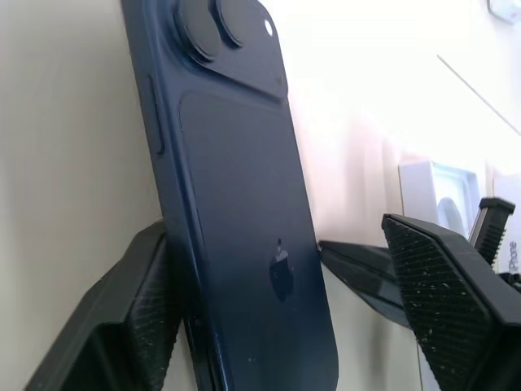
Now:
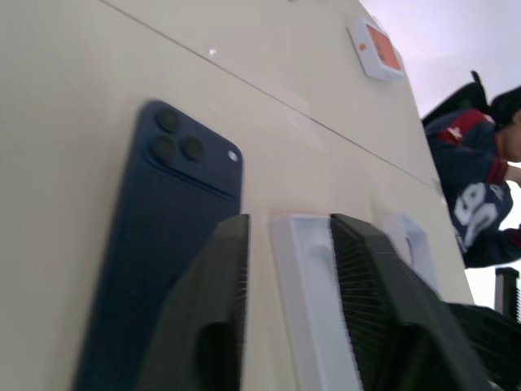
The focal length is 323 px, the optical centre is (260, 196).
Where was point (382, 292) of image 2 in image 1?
on the gripper
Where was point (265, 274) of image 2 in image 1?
hidden
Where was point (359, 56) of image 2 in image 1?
out of view
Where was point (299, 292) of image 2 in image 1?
hidden
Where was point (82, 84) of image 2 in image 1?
out of view
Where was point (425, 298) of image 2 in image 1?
on the gripper
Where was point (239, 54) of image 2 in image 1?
out of view
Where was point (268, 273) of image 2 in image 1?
hidden
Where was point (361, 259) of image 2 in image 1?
on the gripper
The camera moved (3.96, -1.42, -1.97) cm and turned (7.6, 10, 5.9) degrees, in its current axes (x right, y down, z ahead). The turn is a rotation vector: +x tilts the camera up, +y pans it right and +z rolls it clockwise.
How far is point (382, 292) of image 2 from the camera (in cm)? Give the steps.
In image 1: it moves with the camera, so can't triangulate
Estimated depth ≈ 6.6 cm
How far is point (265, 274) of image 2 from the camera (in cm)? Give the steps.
In image 1: hidden, so can't triangulate
Estimated depth ≈ 21.6 cm
